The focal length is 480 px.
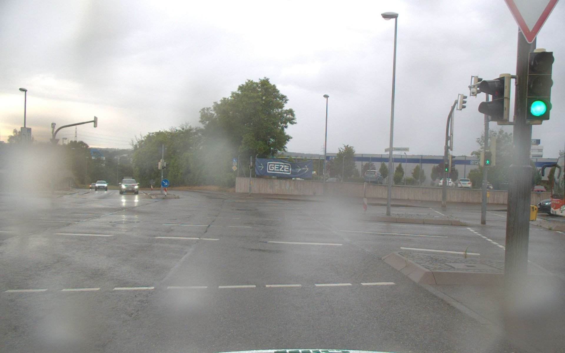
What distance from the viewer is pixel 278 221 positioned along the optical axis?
17286 mm

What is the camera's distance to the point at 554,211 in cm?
2145

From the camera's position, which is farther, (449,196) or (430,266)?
(449,196)

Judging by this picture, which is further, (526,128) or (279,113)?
(279,113)

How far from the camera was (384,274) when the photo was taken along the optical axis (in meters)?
7.65

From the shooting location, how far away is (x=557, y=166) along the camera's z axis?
2234cm

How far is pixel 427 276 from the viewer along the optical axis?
23.5 feet

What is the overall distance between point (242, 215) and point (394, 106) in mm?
7634

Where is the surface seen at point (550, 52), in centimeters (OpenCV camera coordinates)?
(325, -143, 587)

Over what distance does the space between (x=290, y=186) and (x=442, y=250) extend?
3164cm

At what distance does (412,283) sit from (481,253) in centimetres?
415

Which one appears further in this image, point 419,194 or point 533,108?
point 419,194

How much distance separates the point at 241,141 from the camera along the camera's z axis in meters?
51.5

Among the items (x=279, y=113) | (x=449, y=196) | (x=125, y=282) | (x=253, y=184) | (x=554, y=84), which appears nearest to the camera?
(x=554, y=84)

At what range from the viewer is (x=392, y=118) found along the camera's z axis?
19.7m

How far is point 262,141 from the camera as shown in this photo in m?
49.1

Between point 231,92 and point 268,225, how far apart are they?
39421 mm

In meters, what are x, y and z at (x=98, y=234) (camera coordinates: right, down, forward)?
(-5.15, 1.57, 12.99)

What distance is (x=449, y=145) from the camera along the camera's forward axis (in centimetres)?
3120

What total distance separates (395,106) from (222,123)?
114ft

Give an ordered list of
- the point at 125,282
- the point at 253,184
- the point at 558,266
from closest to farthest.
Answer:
1. the point at 125,282
2. the point at 558,266
3. the point at 253,184

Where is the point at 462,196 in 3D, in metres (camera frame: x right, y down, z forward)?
(12.38, 1.58, 33.53)

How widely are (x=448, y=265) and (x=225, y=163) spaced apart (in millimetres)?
47626
